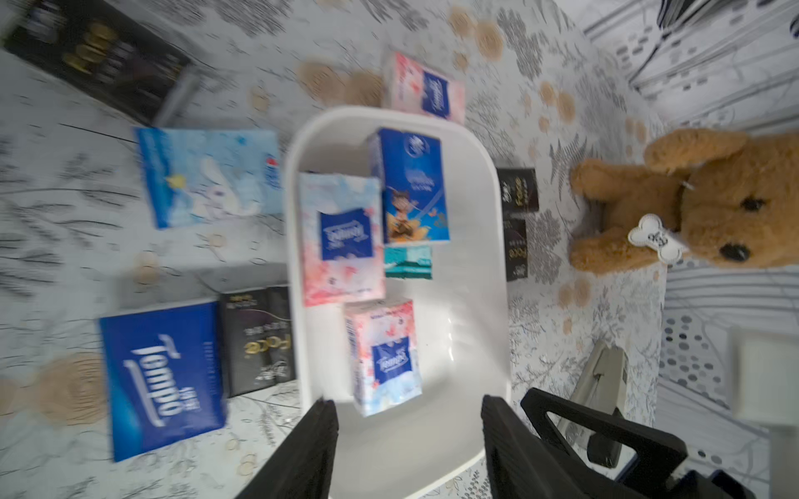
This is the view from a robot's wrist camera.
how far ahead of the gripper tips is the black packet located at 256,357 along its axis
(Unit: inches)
3 inches more.
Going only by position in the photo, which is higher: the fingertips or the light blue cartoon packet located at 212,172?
In the photo, the light blue cartoon packet located at 212,172 appears higher than the fingertips.
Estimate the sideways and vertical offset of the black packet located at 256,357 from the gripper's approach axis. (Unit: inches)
The alignment correction needed for the black packet located at 256,357 in the tool frame is 4 inches to the left and 2 inches down.
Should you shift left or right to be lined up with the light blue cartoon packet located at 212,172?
For the light blue cartoon packet located at 212,172, it's left.
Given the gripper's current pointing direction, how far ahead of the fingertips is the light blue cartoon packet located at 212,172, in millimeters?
The light blue cartoon packet located at 212,172: 106 millimeters.
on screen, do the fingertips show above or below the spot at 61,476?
The fingertips appear above the spot at 61,476 in the picture.
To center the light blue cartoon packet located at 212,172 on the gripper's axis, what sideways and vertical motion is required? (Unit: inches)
Aligning the claw with the light blue cartoon packet located at 212,172 in gripper coordinates takes 4 inches to the left and 2 inches up.
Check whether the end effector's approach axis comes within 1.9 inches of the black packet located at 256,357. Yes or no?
no
